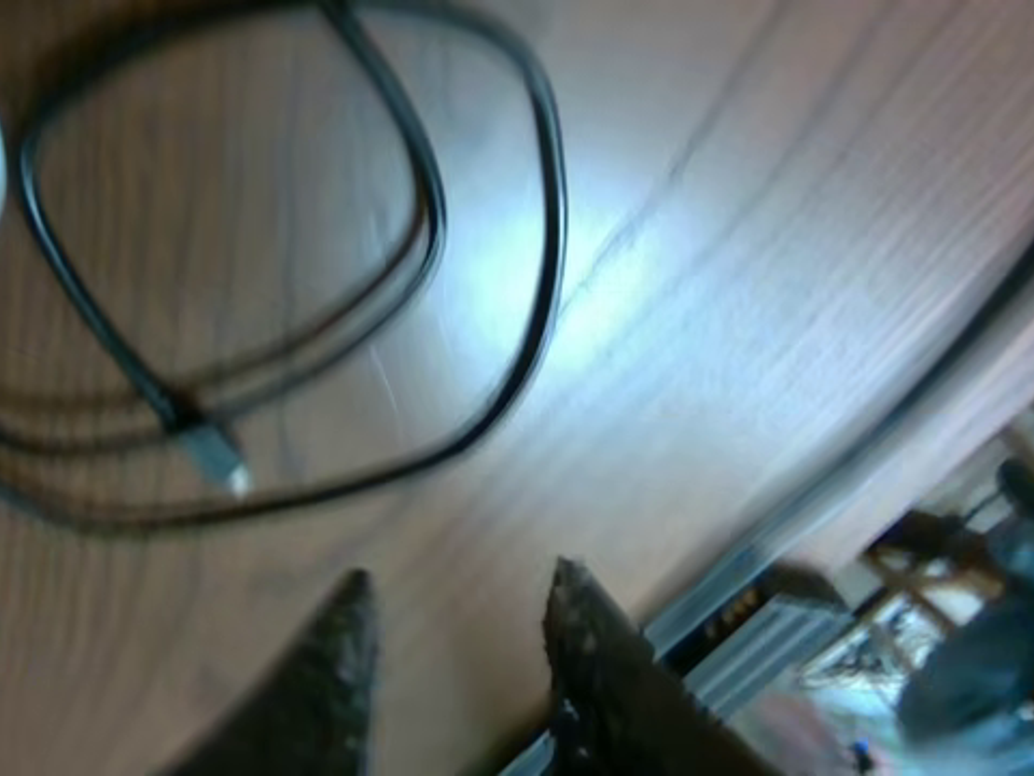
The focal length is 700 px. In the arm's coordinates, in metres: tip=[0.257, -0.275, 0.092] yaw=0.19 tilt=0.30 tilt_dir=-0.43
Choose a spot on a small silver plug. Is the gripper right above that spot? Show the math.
Small silver plug: pixel (214, 453)
Going straight down, the gripper lands at: (348, 291)
Gap right in the picture ≈ -0.042 m
Gap up in the picture ≈ -0.049 m
Picture right, in the arm's axes = (cos(yaw), sin(yaw)) = (cos(0.19), sin(0.19)) = (0.982, 0.189)
Picture up, in the arm's axes = (-sin(yaw), cos(yaw)) = (-0.189, 0.982)
Move = gap right × picture right + gap up × picture up = -0.042 × (0.982, 0.189) + (-0.049) × (-0.189, 0.982) = (-0.032, -0.056) m
Target = tip + move = (0.257, -0.275) + (-0.032, -0.056) = (0.225, -0.331) m
Length of the move = √((-0.032)² + (-0.056)²) = 0.064 m
Lined up (within 0.02 m)? 0.064 ≥ 0.02, so no
